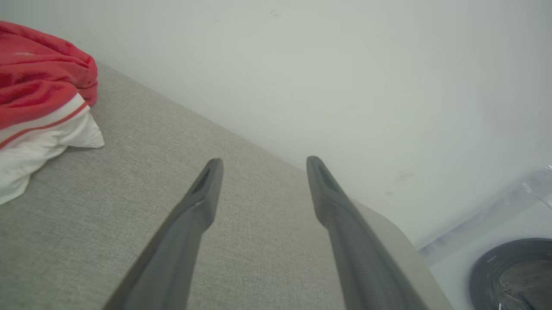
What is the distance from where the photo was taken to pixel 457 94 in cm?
65.6

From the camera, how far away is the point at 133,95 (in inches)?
13.91

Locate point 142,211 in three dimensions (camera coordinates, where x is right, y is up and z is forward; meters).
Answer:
(-0.134, -0.064, 0.211)

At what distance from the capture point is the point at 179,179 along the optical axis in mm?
269

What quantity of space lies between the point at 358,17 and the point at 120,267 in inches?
25.81

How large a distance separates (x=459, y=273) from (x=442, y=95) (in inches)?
39.58

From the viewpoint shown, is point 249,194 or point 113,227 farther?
point 249,194

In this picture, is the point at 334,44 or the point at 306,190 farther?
the point at 334,44

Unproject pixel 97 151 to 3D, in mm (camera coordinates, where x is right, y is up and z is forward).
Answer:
(-197, -3, 231)

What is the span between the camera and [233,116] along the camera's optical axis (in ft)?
2.071

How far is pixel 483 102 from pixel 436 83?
216mm

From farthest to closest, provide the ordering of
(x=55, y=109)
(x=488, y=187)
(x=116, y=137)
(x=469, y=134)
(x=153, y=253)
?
(x=488, y=187)
(x=469, y=134)
(x=116, y=137)
(x=55, y=109)
(x=153, y=253)

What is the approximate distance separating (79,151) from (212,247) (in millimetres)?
175

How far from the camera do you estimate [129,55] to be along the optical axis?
52.6 cm

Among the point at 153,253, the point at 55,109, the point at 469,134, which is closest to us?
the point at 153,253

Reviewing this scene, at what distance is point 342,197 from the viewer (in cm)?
7.8

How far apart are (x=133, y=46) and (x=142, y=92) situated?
0.776 ft

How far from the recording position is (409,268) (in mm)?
479

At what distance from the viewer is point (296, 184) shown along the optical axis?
0.443 meters

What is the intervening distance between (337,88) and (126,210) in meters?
0.576

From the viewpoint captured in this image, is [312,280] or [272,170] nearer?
[312,280]

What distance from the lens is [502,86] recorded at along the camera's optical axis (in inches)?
25.66

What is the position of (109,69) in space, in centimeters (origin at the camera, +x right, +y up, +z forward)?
(-29.7, 14.2, 37.1)
